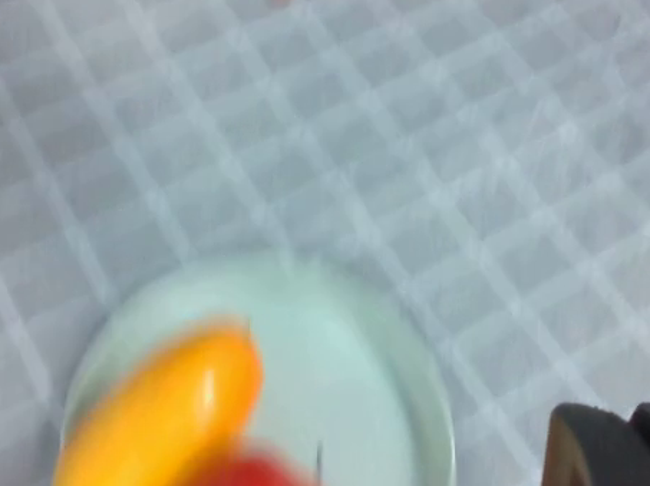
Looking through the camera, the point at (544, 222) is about 49.9 cm away.
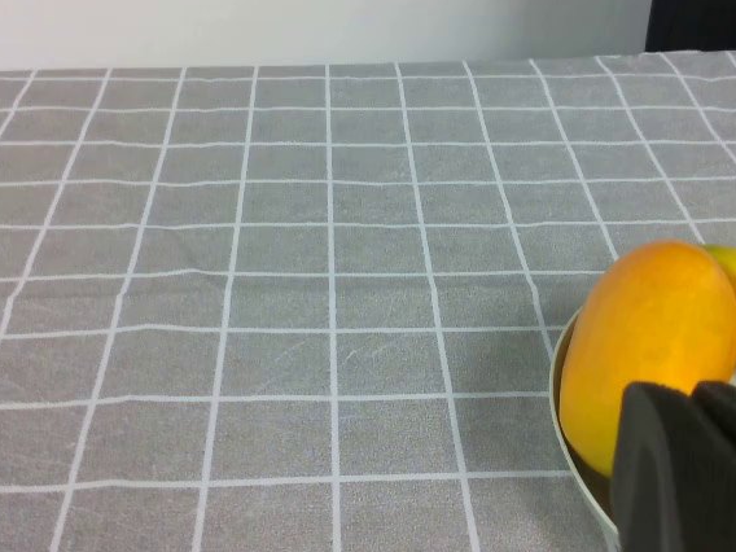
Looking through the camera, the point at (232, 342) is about 34.2 cm away.
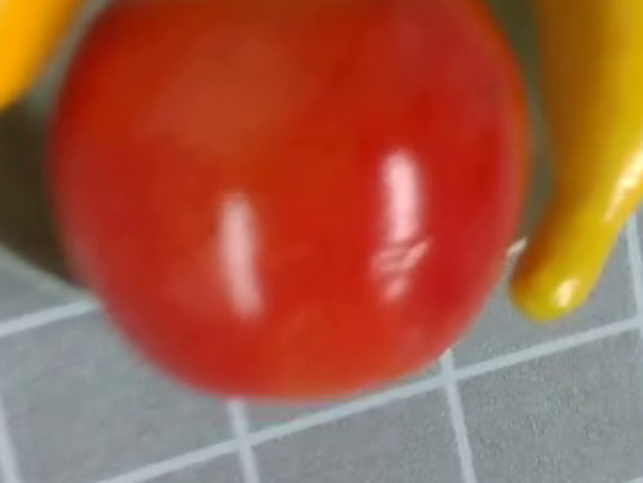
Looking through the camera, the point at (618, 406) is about 31.9 cm away.
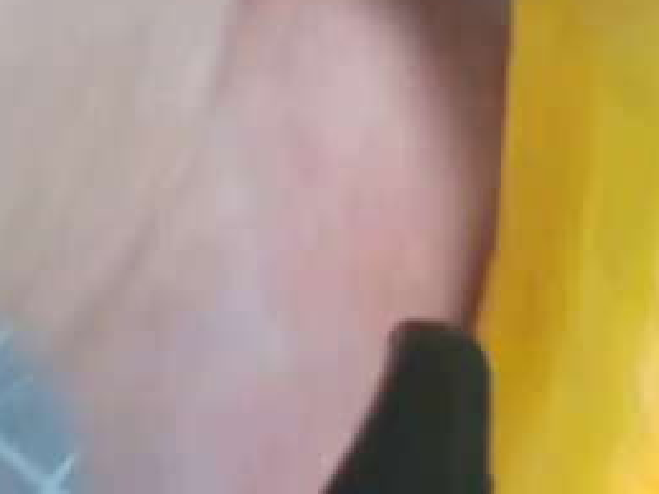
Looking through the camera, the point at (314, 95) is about 16.7 cm away.
